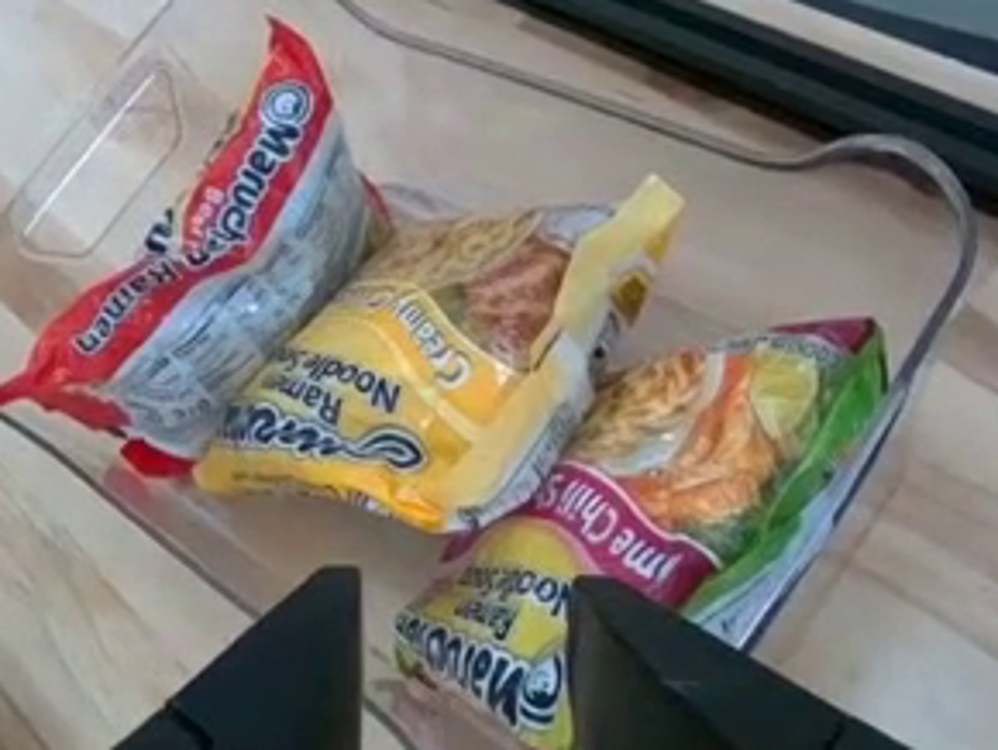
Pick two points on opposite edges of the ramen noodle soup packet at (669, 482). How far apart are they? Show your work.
Real span ≈ 11.3 cm
Opposite edges: (471, 706), (809, 325)
Apparent span = √((809 - 471)² + (706 - 325)²) = 509 px
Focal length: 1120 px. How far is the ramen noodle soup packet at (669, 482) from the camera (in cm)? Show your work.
Distance from the camera = focal length × real span / apparent span = 1120 × 11.3 / 509 = 24.9 cm
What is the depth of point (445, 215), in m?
0.418
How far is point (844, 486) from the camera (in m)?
0.231
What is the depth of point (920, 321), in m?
0.331
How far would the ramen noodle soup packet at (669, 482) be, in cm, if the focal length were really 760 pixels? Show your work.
Distance from the camera = focal length × real span / apparent span = 760 × 11.3 / 509 = 16.9 cm
